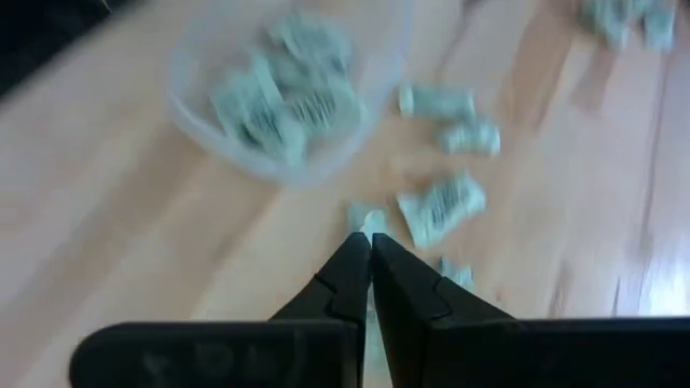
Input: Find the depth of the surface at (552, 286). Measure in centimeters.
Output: 22.1 cm
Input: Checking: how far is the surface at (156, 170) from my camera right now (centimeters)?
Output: 18.4 cm
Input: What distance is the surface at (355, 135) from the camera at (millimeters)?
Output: 221 mm
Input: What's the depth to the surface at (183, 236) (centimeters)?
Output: 17.7 cm
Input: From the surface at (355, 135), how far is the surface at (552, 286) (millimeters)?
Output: 157 mm
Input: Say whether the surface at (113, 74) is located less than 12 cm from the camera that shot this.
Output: no
